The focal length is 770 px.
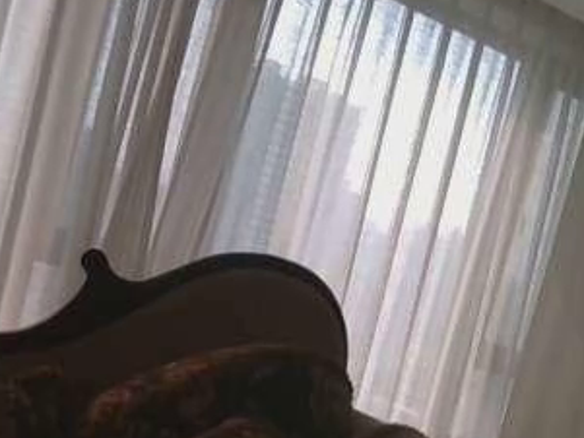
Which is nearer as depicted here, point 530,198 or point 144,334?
point 144,334

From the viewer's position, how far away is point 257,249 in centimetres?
273.1

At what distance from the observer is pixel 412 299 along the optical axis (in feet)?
10.154

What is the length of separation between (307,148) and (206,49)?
1.653 feet

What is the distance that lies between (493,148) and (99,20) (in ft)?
5.475

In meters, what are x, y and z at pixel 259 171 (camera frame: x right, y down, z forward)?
(-0.121, -0.162, 2.737)

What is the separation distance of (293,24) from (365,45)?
305 millimetres

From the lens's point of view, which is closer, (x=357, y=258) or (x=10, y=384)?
(x=10, y=384)

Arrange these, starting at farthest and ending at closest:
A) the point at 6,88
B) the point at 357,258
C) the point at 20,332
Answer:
1. the point at 357,258
2. the point at 6,88
3. the point at 20,332

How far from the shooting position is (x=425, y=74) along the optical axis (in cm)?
307.8

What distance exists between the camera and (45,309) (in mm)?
2346

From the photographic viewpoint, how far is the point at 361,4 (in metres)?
2.925

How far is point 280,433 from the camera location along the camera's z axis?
1.693 meters

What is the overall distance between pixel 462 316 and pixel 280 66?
4.191 ft

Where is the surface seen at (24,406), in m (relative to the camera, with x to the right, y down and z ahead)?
(-0.525, 0.365, 1.423)

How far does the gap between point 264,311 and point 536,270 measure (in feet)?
5.838

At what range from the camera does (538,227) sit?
340.8 cm

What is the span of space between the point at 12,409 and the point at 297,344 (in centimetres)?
84.6

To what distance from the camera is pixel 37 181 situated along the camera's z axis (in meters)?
2.331

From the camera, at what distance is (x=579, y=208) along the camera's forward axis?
2.693m

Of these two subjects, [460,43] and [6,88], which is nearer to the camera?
[6,88]

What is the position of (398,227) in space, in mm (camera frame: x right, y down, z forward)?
(402, 41, 3044)

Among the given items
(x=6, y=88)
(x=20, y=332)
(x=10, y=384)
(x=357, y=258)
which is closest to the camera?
(x=10, y=384)
